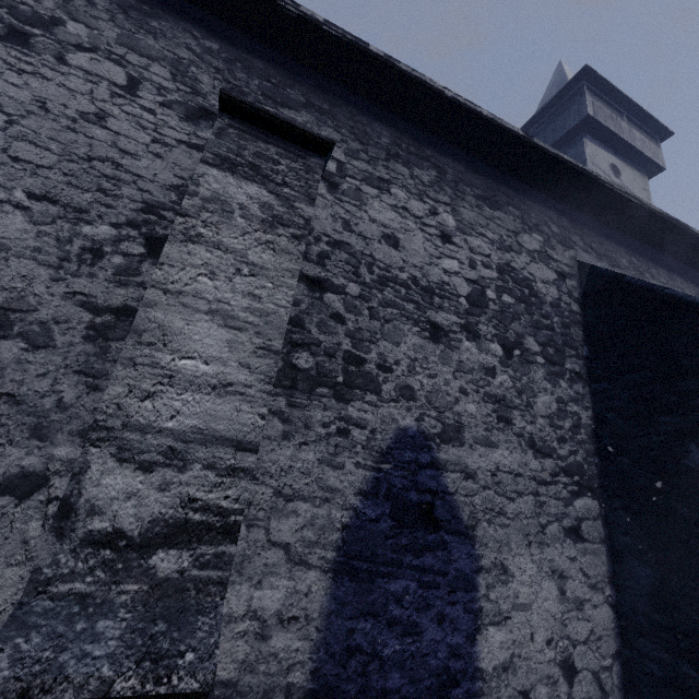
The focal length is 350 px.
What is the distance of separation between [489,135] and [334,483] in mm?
4203

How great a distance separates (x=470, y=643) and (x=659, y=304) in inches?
143

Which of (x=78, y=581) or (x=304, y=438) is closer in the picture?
(x=78, y=581)

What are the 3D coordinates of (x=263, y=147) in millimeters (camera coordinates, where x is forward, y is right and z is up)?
(2012, -493, 1160)

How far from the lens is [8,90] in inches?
97.7

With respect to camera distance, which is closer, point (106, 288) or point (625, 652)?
point (106, 288)

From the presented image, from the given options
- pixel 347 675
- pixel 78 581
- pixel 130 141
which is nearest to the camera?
pixel 78 581

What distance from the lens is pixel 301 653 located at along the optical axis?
2.21m

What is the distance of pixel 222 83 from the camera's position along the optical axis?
3.21 m

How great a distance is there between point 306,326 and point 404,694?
268cm

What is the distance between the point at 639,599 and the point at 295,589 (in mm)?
3134

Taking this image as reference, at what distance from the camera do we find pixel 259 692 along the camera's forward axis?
2074 millimetres

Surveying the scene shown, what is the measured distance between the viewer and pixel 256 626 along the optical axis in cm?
216

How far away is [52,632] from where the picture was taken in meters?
1.02

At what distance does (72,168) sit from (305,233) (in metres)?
1.94

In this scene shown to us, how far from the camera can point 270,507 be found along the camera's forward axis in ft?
7.80

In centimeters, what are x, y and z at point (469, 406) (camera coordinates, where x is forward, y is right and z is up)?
(326, 111, -53)

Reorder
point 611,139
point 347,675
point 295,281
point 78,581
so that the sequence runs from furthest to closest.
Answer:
point 611,139 → point 347,675 → point 295,281 → point 78,581

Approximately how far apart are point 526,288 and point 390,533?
3.07m

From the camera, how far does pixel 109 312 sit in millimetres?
2334

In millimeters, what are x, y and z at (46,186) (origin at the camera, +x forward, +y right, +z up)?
(2402, -2083, 1122)

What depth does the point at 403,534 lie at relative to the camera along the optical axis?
268 cm

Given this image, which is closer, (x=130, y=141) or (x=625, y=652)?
(x=130, y=141)
